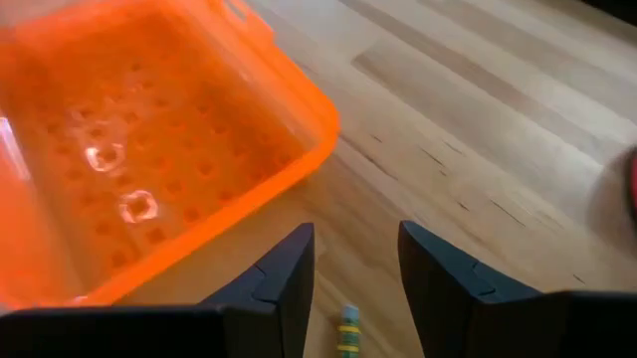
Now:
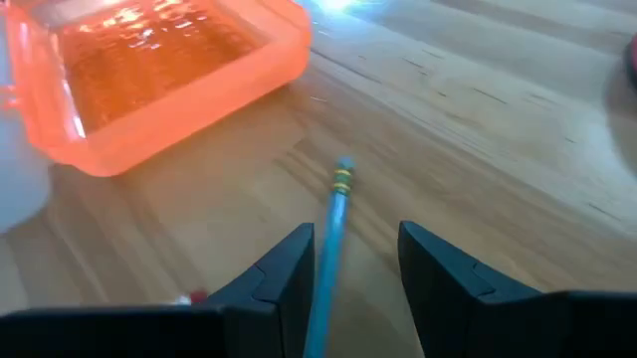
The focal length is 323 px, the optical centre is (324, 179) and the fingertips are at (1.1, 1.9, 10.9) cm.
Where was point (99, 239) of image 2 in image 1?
out of view
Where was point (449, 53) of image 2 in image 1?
[469, 148]
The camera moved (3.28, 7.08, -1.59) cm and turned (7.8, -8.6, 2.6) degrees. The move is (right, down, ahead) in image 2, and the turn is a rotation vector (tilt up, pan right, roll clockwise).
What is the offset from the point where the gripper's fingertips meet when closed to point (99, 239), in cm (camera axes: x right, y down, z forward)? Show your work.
Same point in image 1: out of view, so can't triangulate
Estimated depth ≈ 13.3 cm
Right of the camera = (x - centre x) · depth / focal length = (99 - 324) · 13.3 / 323 = -9.3 cm
Down from the camera = (y - centre y) · depth / focal length = (239 - 179) · 13.3 / 323 = 2.5 cm
Offset = (right, down, depth) - fingertips = (-9.3, 2.5, 13.3) - (1.1, 1.9, 10.9) = (-10.4, 0.6, 2.4) cm
Would the fingertips close on that exact spot? no
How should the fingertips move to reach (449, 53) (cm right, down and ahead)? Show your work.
Same point in image 1: (469, 148)
Lens distortion: small
Corrected for the turn = (469, 148) rotated by (-7.8, 8.6, -2.6) degrees = (530, 183)
Parallax in y = 183 - 53 = 130 px
Pixels from centre = 183 - 179 = 4 px
Depth = (focal length · move down - pixels from centre · move ahead) / parallax = (323 · 7.08 - 4 · (-1.59)) / 130 = (2286.84 - (-6.36)) / 130 = 2293.2 / 130 = 17.6 cm
Right of the camera = (x - centre x) · depth / focal length = (449 - 324) · 17.6 / 323 = 6.8 cm
Down from the camera = (y - centre y) · depth / focal length = (53 - 179) · 17.6 / 323 = -6.9 cm
Offset = (right, down, depth) - fingertips = (6.8, -6.9, 17.6) - (1.1, 1.9, 10.9) = (5.7, -8.8, 6.7) cm
Would the fingertips close on that exact spot? no
